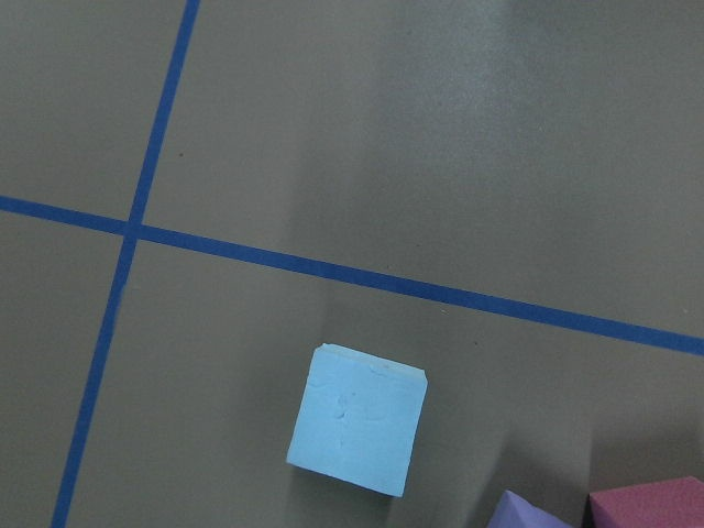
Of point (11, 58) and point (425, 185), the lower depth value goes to point (425, 185).
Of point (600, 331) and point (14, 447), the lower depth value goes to point (600, 331).
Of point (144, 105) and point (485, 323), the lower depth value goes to point (485, 323).
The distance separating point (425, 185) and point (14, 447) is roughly 0.349 m.
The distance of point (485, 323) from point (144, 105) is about 0.292 m.
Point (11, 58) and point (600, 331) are 0.482 m apart.
